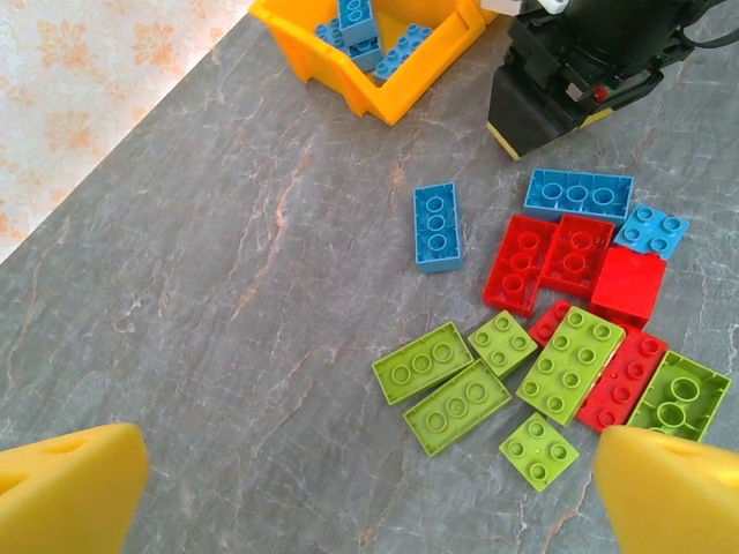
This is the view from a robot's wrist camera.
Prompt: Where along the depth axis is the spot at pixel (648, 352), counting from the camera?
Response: 25.3 centimeters.

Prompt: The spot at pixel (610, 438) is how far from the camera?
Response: 8.9 centimeters.

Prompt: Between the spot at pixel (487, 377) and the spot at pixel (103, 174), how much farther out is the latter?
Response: 24.6 centimeters.

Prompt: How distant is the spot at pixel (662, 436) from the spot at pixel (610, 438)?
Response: 0.9 centimeters.

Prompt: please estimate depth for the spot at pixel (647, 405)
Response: 25.1 centimeters.

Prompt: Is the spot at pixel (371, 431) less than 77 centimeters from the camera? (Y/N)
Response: Y.

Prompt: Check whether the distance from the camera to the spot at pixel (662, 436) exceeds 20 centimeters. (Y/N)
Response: N.

